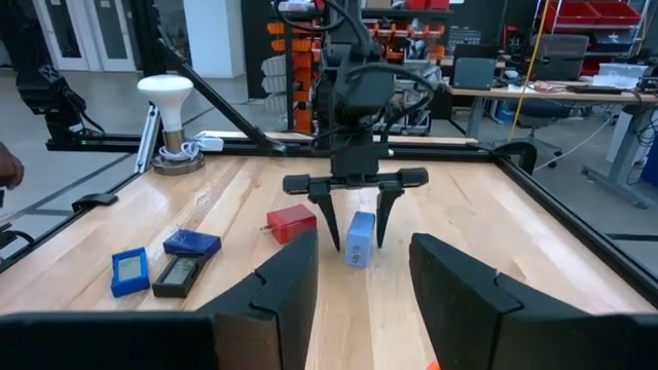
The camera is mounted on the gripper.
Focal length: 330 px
Query: What's the approach distance from the fingertips to the pale blue block at pixel (x=362, y=226)?
Result: The pale blue block at pixel (x=362, y=226): 0.272 metres.
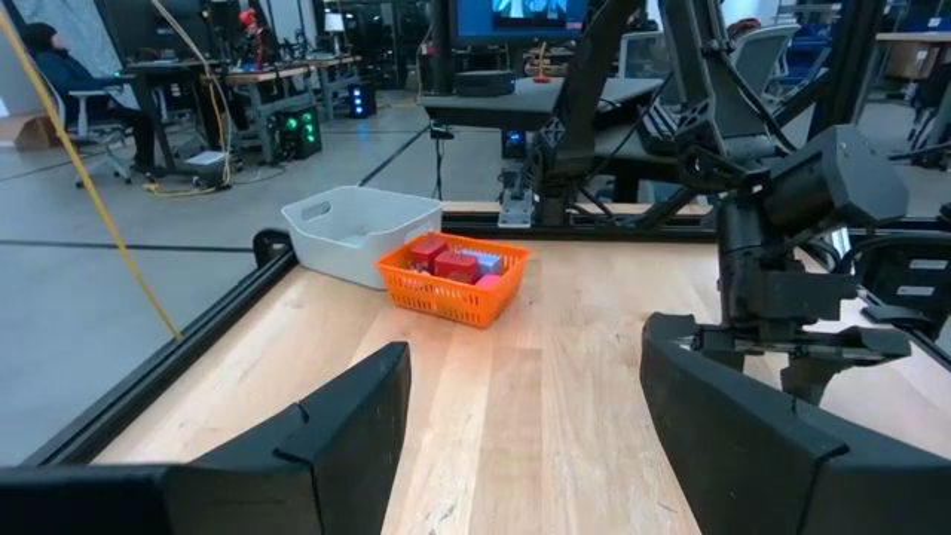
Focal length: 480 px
Query: What's the approach distance from the fingertips to the basket at pixel (x=443, y=297)?
Result: The basket at pixel (x=443, y=297): 0.387 metres.
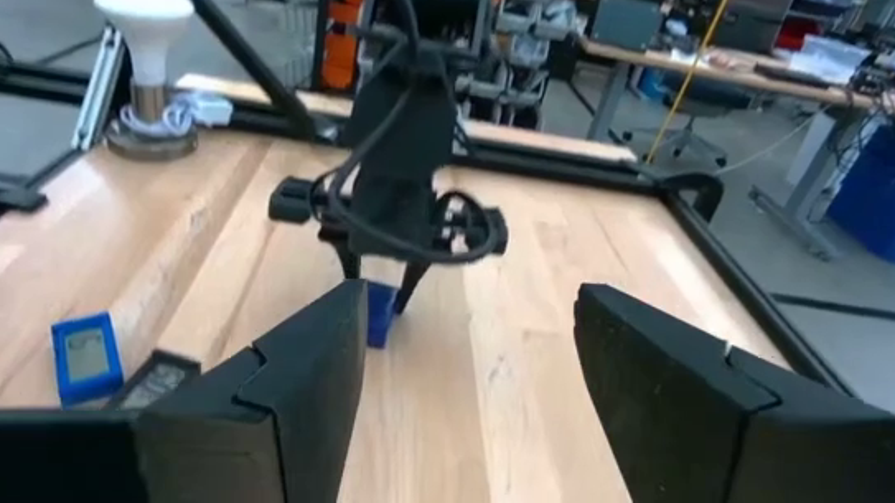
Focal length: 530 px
Query: What's the approach distance from the fingertips to the blue block at pixel (x=379, y=291)?
Result: The blue block at pixel (x=379, y=291): 0.282 metres.
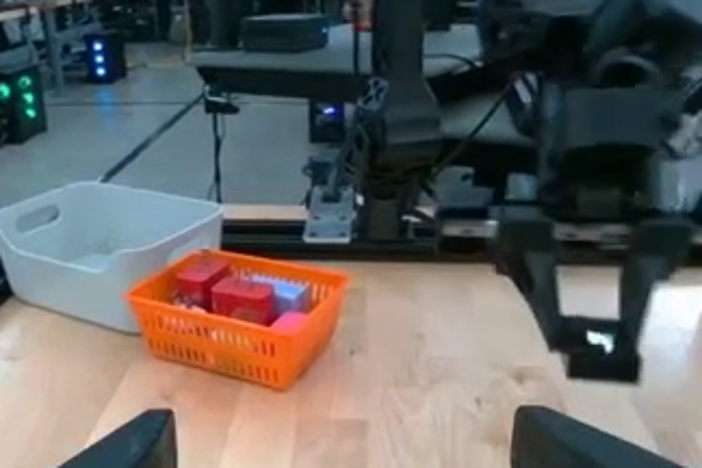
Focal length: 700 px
Query: What's the approach distance from the fingertips to the basket at pixel (x=224, y=345)?
Result: The basket at pixel (x=224, y=345): 0.386 metres.
